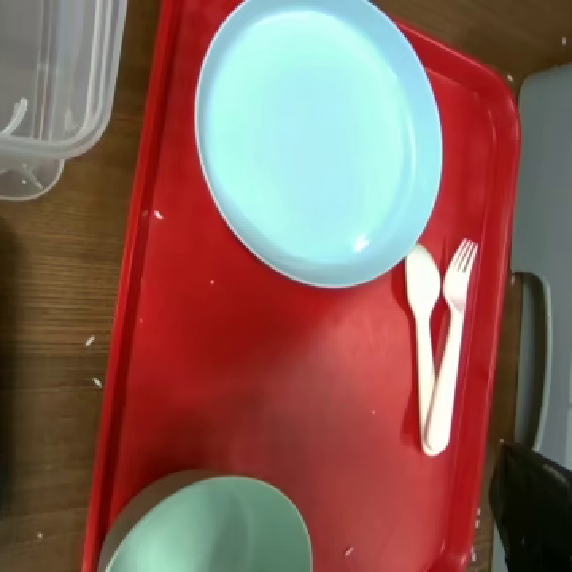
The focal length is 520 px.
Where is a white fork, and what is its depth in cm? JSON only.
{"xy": [461, 264], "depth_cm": 39.0}
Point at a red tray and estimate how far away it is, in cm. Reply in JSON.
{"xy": [264, 380], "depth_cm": 32.1}
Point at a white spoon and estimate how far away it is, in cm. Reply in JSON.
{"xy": [420, 267], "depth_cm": 36.9}
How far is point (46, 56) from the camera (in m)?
0.257
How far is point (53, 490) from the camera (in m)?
0.266
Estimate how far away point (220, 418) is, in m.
0.307
